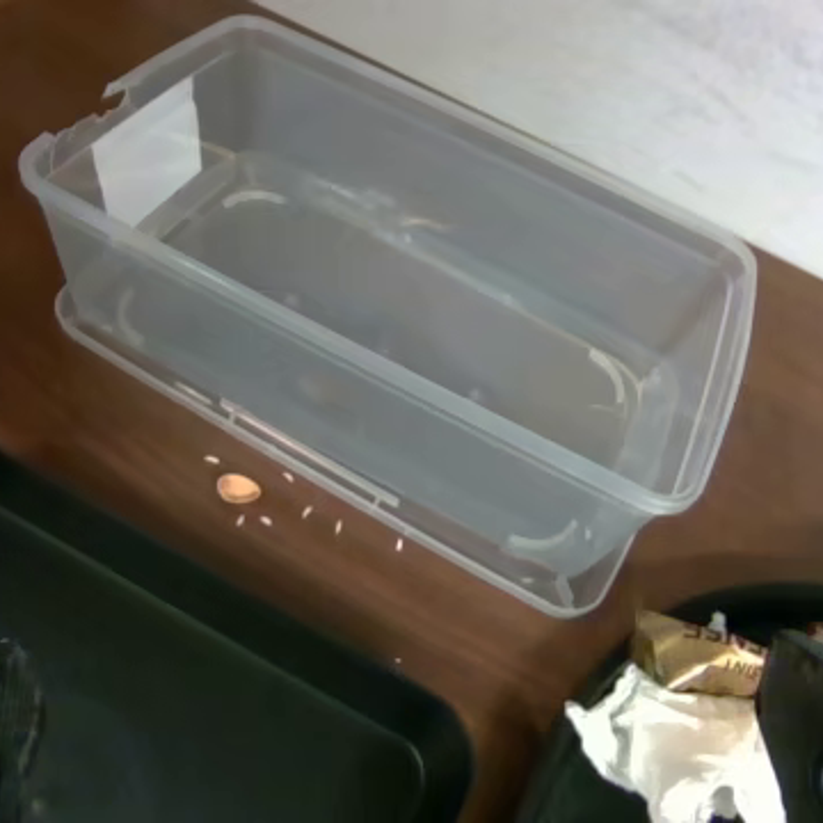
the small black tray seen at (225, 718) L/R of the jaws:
left
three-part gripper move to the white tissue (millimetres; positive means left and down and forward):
-110, +186, +145
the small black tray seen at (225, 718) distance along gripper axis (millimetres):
143
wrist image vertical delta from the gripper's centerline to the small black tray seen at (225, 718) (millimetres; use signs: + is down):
+170
